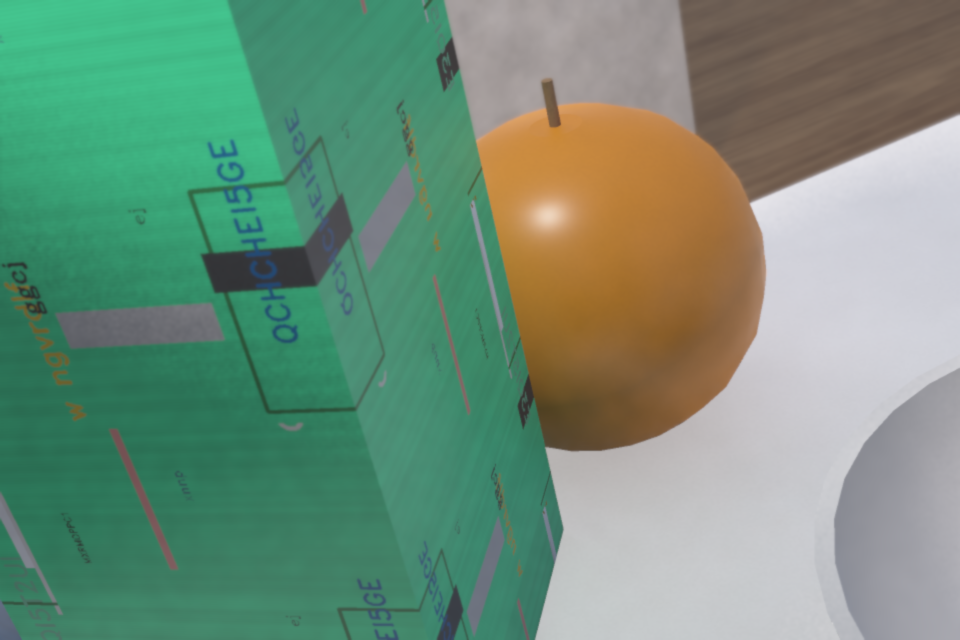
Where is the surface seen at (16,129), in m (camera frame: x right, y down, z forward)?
(-0.057, -0.023, 0.153)

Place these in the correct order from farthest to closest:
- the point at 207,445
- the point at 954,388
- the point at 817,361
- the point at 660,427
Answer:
the point at 817,361 → the point at 660,427 → the point at 954,388 → the point at 207,445

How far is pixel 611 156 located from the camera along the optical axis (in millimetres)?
252

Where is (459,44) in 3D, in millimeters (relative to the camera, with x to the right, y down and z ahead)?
(-27, -362, 1640)

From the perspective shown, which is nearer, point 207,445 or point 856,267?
point 207,445

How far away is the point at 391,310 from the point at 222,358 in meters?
0.026

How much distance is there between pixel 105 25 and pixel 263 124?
0.82 inches

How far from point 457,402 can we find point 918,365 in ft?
0.449

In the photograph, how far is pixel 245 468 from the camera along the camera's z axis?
17.5 centimetres

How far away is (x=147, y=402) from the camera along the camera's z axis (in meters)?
0.172

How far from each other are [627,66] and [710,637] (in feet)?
5.222

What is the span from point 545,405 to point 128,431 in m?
0.102

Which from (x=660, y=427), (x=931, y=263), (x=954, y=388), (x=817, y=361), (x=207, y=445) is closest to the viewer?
(x=207, y=445)

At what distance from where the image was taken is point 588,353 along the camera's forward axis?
0.247 metres

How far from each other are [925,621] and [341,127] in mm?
126

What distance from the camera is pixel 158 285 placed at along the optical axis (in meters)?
0.161

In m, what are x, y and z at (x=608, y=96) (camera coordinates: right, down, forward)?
(0.182, -0.316, 1.766)

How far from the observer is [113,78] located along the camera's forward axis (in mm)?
145

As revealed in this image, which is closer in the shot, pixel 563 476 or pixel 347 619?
pixel 347 619

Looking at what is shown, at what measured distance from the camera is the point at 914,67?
2.129 metres

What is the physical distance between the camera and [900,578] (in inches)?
8.22

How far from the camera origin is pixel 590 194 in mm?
247

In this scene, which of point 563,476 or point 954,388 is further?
point 563,476
